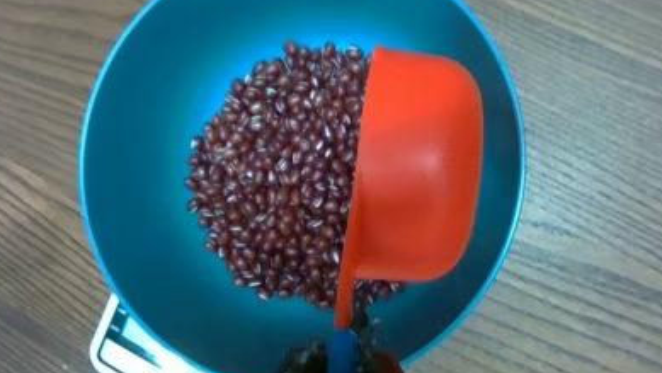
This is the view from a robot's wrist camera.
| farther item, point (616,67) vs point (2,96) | point (2,96) |
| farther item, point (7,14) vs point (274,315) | point (7,14) |
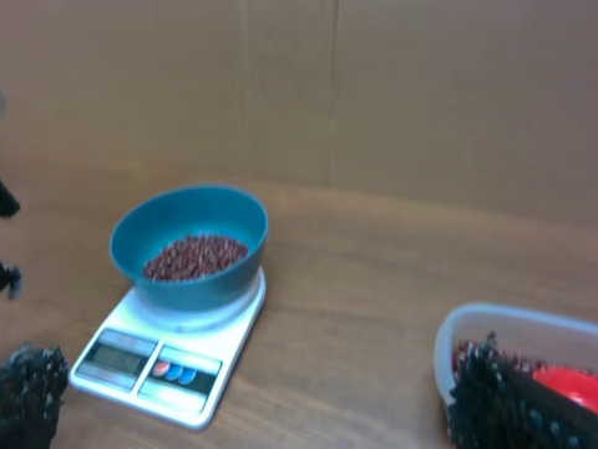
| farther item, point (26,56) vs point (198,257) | point (26,56) |
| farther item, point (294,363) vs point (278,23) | point (278,23) |
